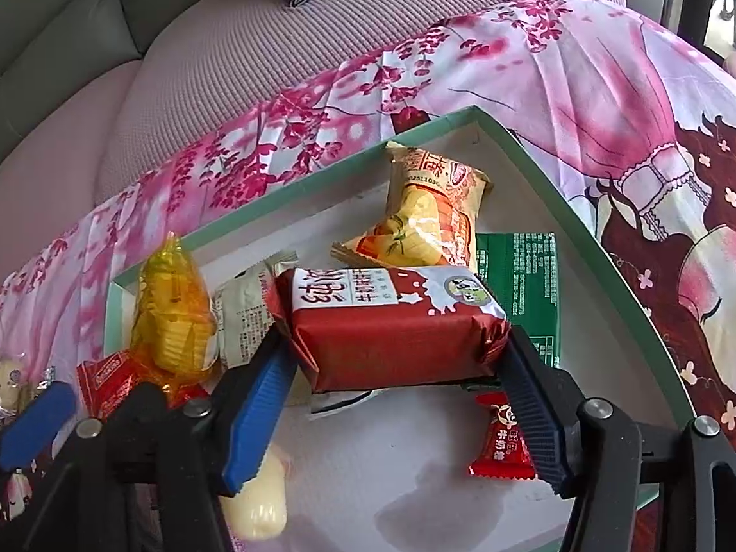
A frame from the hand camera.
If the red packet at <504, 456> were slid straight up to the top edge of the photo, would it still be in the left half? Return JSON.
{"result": "no"}

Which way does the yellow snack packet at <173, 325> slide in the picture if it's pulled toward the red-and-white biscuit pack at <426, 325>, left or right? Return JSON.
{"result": "right"}

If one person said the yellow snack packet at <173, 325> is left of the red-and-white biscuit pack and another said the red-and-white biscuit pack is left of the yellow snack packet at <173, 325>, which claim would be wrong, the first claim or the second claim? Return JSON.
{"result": "the second claim"}

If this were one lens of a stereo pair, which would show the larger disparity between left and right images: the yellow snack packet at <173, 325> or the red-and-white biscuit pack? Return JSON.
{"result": "the red-and-white biscuit pack"}

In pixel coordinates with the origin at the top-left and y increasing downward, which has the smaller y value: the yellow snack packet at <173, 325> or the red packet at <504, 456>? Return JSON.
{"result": "the yellow snack packet"}

